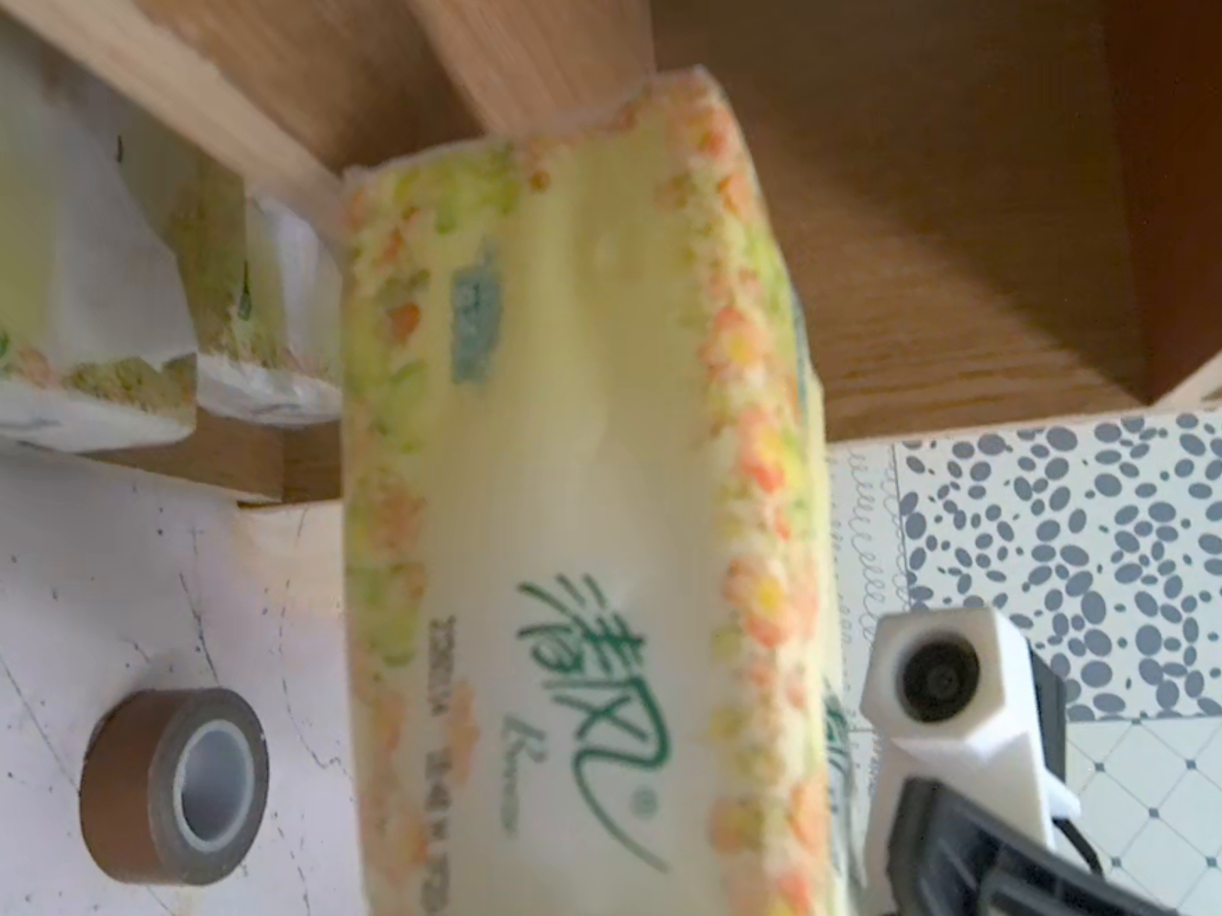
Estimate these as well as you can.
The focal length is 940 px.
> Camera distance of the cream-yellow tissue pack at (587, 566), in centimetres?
7.2 centimetres.
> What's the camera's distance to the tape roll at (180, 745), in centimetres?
28.5 centimetres.
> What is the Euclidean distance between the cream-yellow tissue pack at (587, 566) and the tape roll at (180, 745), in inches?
10.1 inches.
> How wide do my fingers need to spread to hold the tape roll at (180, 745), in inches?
2.2 inches.
